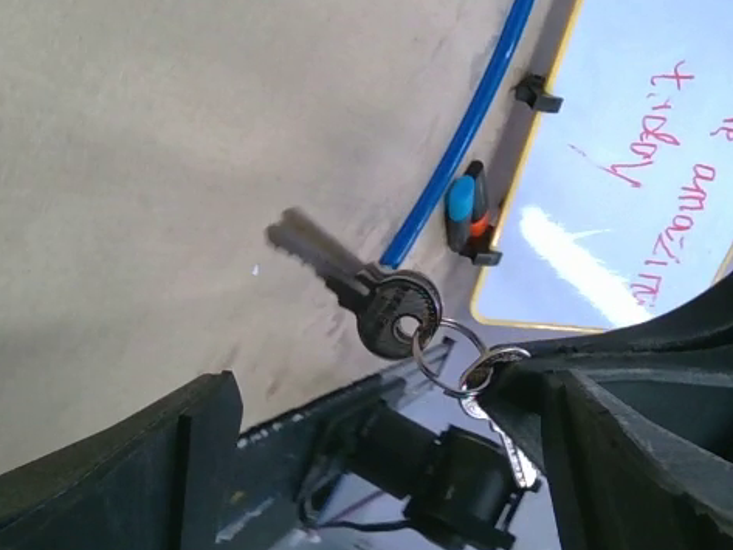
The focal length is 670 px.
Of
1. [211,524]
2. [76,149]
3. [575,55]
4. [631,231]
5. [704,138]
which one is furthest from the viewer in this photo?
[631,231]

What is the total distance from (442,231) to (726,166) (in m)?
0.295

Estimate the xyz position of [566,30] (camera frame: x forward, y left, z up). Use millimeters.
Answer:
(519, -161, 196)

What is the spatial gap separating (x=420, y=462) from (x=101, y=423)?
0.330 metres

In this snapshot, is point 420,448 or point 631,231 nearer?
point 420,448

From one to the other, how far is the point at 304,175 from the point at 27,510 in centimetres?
22.8

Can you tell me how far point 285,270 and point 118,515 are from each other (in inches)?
9.12

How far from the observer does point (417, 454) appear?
0.534m

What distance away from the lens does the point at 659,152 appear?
1.941 feet

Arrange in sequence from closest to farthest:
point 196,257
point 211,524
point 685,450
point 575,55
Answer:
1. point 685,450
2. point 211,524
3. point 196,257
4. point 575,55

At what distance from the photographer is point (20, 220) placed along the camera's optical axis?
0.563 feet

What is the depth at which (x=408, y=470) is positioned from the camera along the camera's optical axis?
0.531 meters

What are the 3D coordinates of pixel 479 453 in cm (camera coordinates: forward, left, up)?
(51.4, -8.9, -13.9)

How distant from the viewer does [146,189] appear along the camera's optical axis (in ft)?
0.678

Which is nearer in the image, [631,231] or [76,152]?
[76,152]

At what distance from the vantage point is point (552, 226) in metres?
0.613

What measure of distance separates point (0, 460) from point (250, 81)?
14.0cm

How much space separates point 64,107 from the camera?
16.6 centimetres

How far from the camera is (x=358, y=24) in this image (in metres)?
0.270

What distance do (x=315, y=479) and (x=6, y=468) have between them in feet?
1.073

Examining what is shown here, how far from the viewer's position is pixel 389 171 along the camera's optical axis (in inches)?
15.04

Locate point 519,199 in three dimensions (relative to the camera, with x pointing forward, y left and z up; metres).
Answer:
(0.591, -0.139, 0.068)
